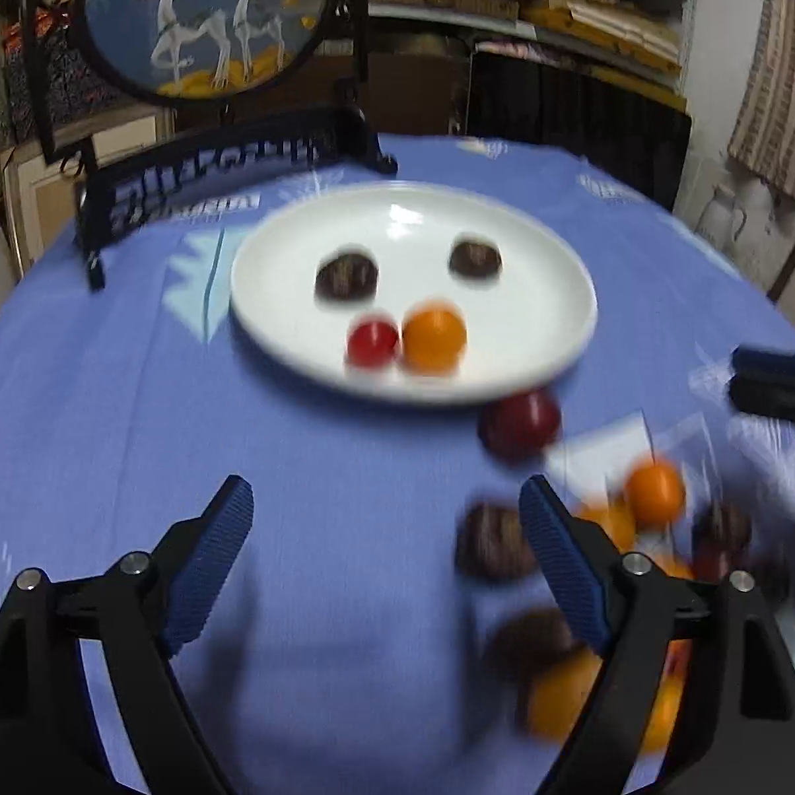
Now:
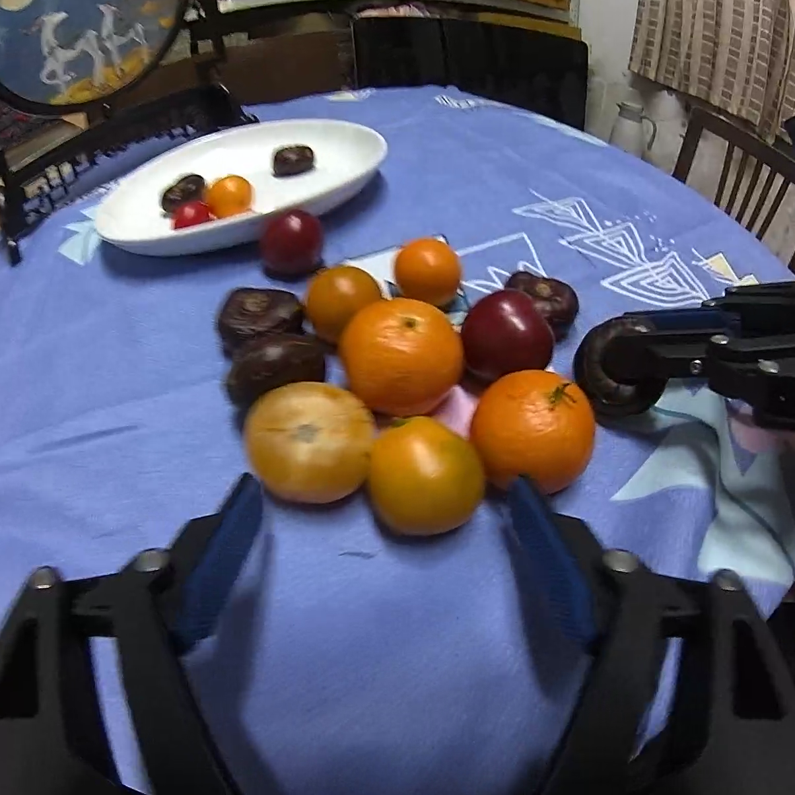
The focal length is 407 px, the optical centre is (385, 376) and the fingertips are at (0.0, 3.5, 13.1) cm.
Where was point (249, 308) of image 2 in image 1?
[503, 536]
